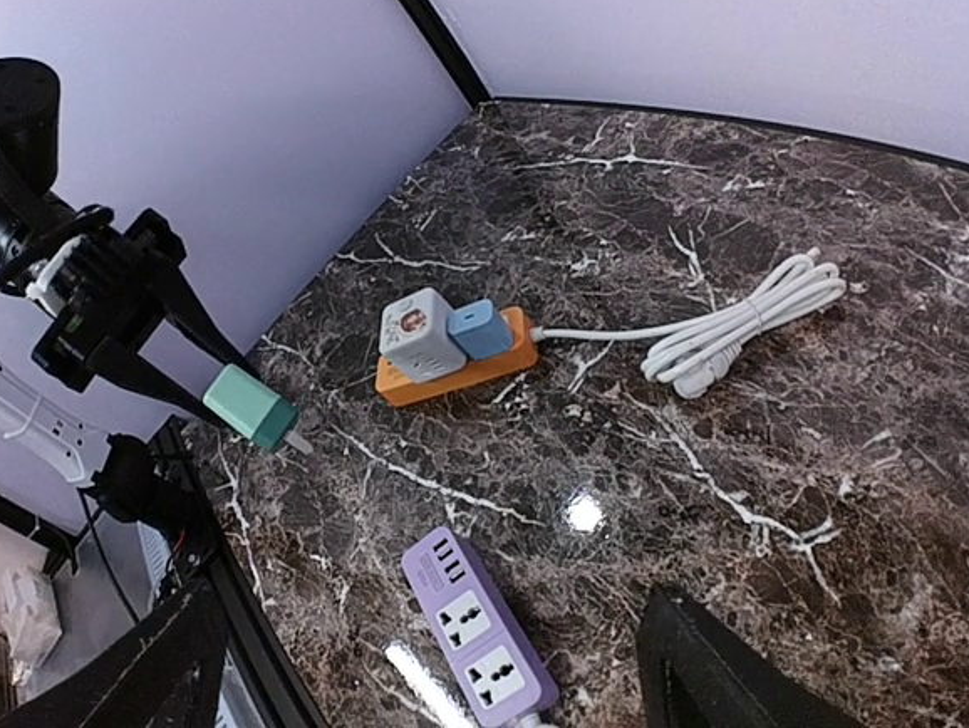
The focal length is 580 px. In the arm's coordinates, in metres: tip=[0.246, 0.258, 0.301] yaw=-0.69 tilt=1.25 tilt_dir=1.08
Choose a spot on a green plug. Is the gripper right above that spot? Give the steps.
Green plug: at (255, 410)
Where the gripper would land: (682, 697)
Error right in the image ≈ -0.139 m
Error up in the image ≈ 0.130 m
Image right, in the arm's axes = (cos(yaw), sin(yaw)) = (cos(-0.69), sin(-0.69)) = (0.771, -0.637)
Image up, in the arm's axes = (-sin(yaw), cos(yaw)) = (0.637, 0.771)
Move = error right × image right + error up × image up = -0.139 × (0.771, -0.637) + 0.130 × (0.637, 0.771) = (-0.024, 0.189) m
Goal = tip + move = (0.246, 0.258) + (-0.024, 0.189) = (0.222, 0.447) m
Distance to move = √((-0.024)² + 0.189²) = 0.191 m
Lined up (within 0.02 m)? 0.191 ≥ 0.02, so no
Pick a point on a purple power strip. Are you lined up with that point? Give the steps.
Purple power strip: at (498, 668)
Where the gripper would land: (682, 697)
Error right in the image ≈ -0.110 m
Error up in the image ≈ 0.036 m
Image right, in the arm's axes = (cos(yaw), sin(yaw)) = (cos(-0.69), sin(-0.69)) = (0.771, -0.637)
Image up, in the arm's axes = (-sin(yaw), cos(yaw)) = (0.637, 0.771)
Move = error right × image right + error up × image up = -0.110 × (0.771, -0.637) + 0.036 × (0.637, 0.771) = (-0.062, 0.098) m
Goal = tip + move = (0.246, 0.258) + (-0.062, 0.098) = (0.184, 0.356) m
Distance to move = √((-0.062)² + 0.098²) = 0.116 m
Lined up (within 0.02 m)? 0.116 ≥ 0.02, so no
